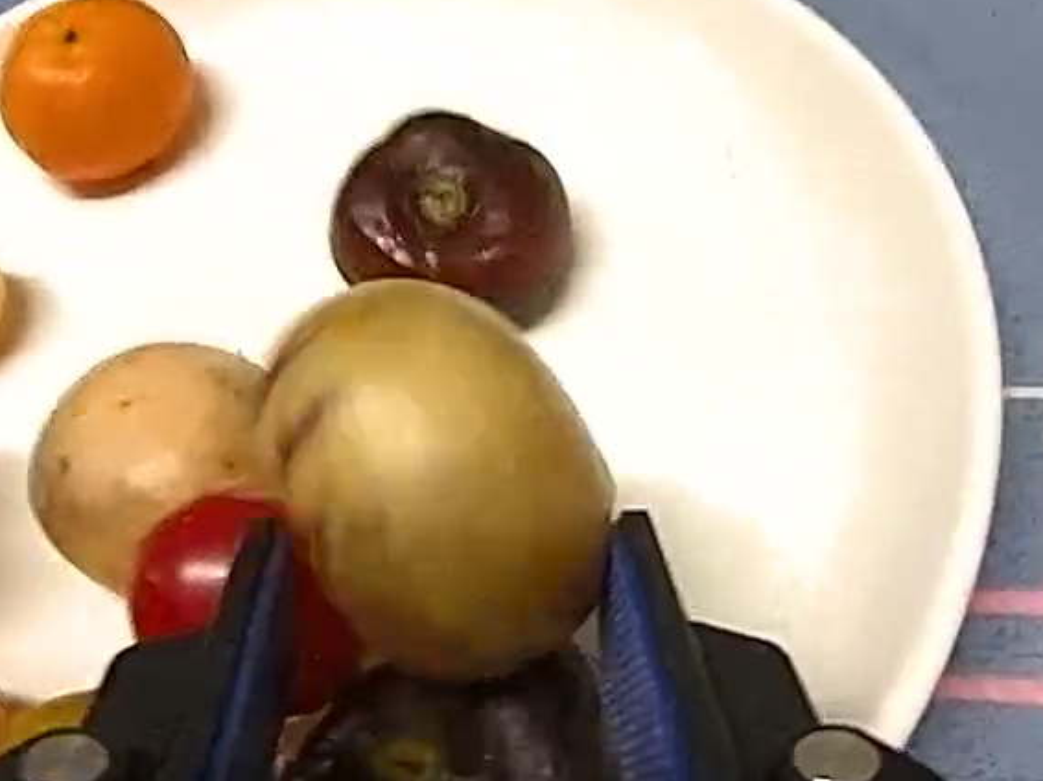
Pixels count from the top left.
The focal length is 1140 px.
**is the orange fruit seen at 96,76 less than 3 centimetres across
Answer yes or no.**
No

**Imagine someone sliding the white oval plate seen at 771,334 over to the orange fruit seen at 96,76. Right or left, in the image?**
Left

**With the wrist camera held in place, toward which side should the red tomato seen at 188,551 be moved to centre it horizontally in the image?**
Right

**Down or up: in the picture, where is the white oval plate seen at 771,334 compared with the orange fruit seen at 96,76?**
Down

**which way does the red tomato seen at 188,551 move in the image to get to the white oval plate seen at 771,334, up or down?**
Up

